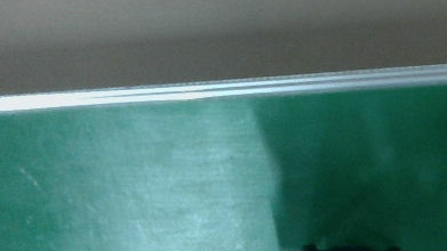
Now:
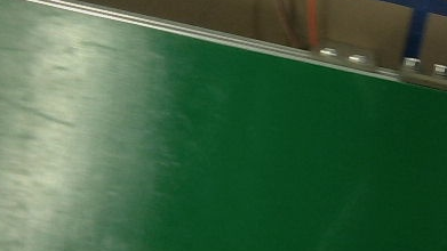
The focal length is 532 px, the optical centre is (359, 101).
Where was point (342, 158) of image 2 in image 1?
out of view
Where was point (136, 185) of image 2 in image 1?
out of view
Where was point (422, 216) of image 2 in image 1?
out of view
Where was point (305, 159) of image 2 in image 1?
out of view
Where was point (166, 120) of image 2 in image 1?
out of view
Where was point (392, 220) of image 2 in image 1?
out of view
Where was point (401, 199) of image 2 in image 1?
out of view
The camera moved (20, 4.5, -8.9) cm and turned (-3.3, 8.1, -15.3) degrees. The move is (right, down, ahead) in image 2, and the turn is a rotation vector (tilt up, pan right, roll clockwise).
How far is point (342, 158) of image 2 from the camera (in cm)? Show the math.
In image 1: out of view, so can't triangulate
Depth: about 25.7 cm
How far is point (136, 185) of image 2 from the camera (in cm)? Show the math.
In image 1: out of view, so can't triangulate
Depth: about 26.1 cm
